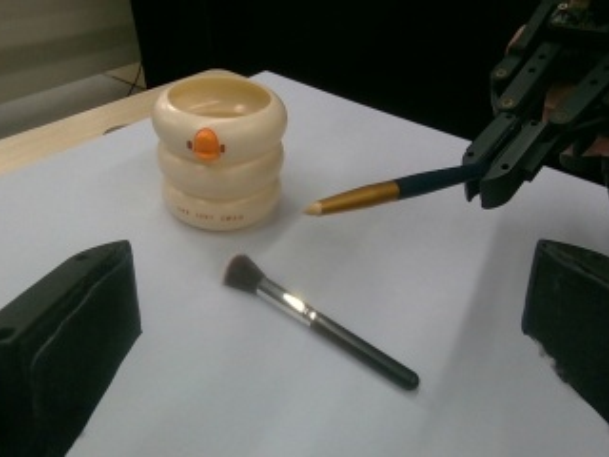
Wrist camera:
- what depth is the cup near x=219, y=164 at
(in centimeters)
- The distance from the camera to the cup near x=219, y=164 is 29.3 centimeters.
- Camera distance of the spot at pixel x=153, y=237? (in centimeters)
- The range from the camera to the spot at pixel x=153, y=237 is 32.5 centimeters.
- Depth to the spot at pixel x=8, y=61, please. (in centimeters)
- Relative to the camera, the spot at pixel x=8, y=61 sits at a depth of 130.8 centimeters.
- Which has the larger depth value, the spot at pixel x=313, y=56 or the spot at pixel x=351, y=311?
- Looking at the spot at pixel x=313, y=56 and the spot at pixel x=351, y=311, the one further back is the spot at pixel x=313, y=56.
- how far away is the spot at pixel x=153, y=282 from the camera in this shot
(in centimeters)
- The distance from the camera to the spot at pixel x=153, y=282 comes out to 28.9 centimeters.
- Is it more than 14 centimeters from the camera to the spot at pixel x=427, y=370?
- Yes.
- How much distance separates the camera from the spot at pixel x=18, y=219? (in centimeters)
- The estimated depth of the spot at pixel x=18, y=219 from the camera is 32.2 centimeters.
